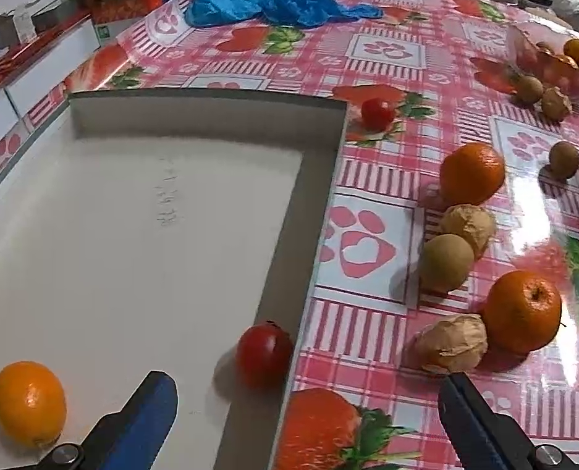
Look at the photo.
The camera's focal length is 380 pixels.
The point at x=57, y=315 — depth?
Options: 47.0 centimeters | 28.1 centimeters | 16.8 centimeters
16.8 centimeters
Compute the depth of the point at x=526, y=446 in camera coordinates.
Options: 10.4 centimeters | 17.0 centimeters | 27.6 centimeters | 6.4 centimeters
6.4 centimeters
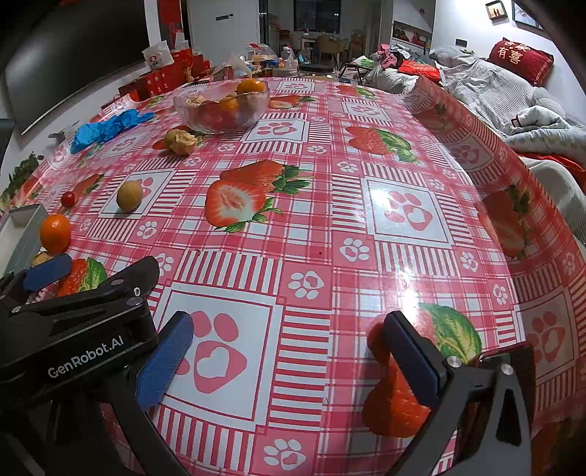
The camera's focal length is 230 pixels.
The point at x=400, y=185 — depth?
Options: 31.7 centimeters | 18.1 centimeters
18.1 centimeters
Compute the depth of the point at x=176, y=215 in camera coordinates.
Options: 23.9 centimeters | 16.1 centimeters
16.1 centimeters
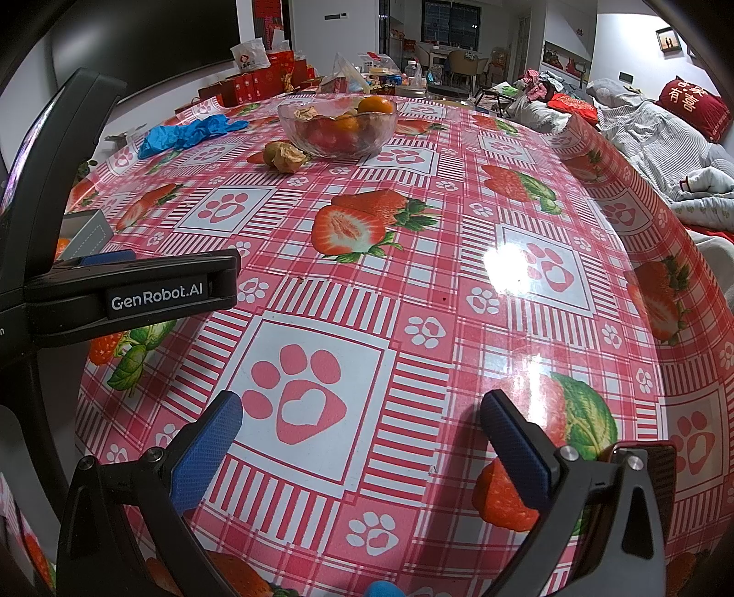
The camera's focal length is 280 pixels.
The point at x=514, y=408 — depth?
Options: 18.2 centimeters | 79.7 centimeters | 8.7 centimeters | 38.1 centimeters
8.7 centimeters
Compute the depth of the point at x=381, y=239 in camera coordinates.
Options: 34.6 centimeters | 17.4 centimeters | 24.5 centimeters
17.4 centimeters
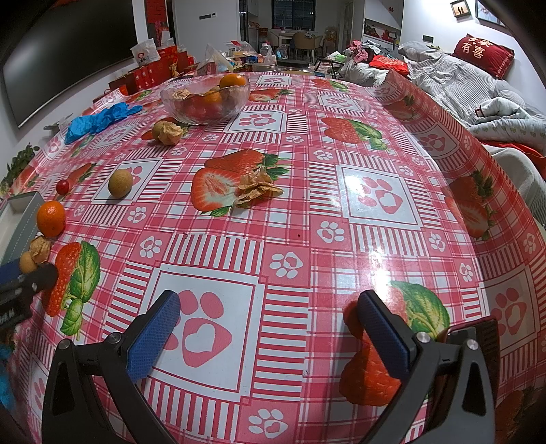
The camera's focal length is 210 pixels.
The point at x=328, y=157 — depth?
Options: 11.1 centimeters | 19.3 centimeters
19.3 centimeters
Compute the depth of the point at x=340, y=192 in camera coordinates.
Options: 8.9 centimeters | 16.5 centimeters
16.5 centimeters
